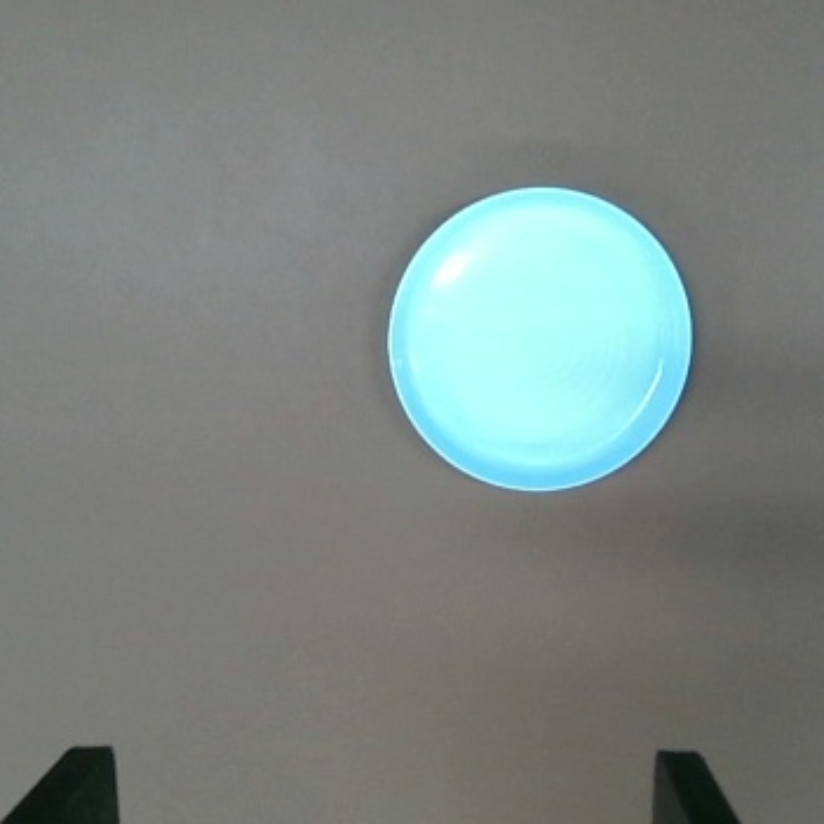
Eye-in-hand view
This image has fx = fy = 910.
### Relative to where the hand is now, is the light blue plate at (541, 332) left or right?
Right

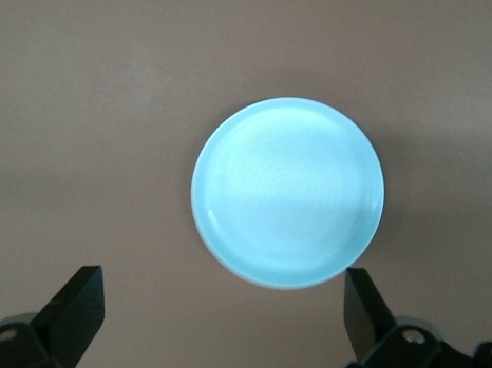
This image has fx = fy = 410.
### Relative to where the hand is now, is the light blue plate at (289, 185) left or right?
Right

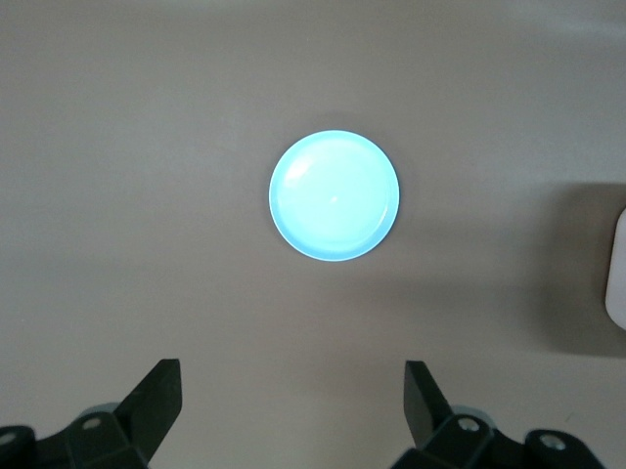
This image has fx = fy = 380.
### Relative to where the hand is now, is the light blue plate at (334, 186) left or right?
Right

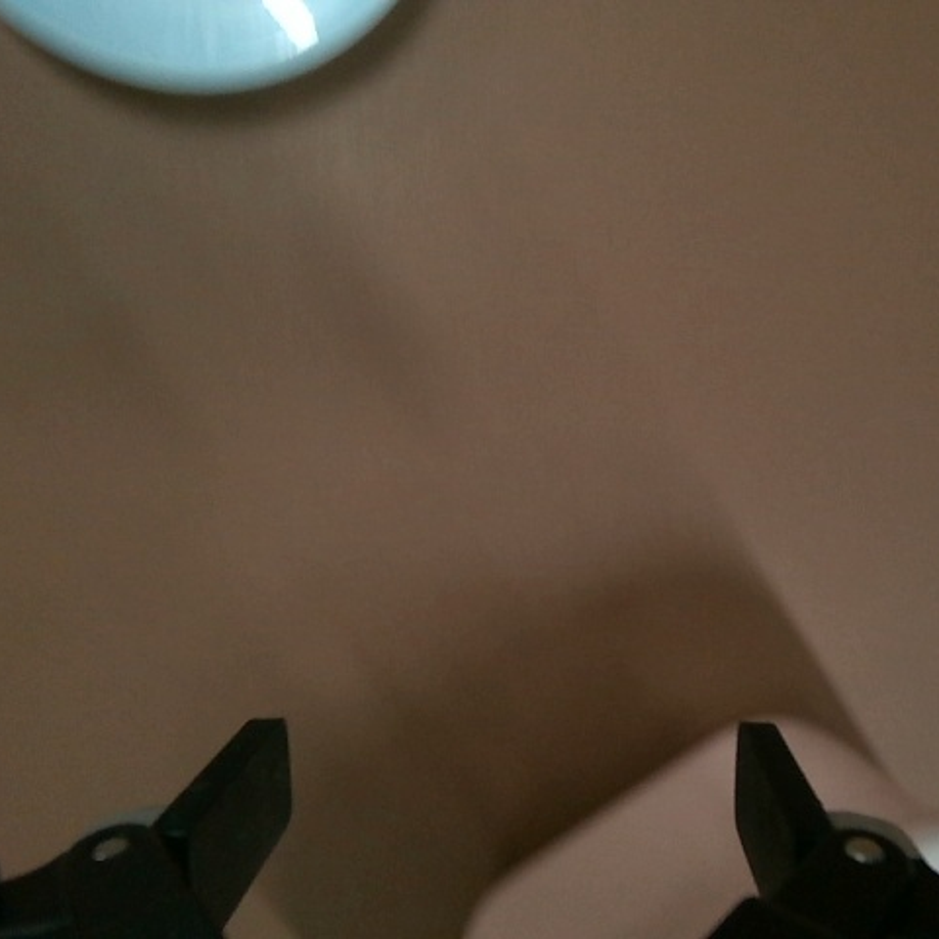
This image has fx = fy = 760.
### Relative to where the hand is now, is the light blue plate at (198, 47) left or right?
Left

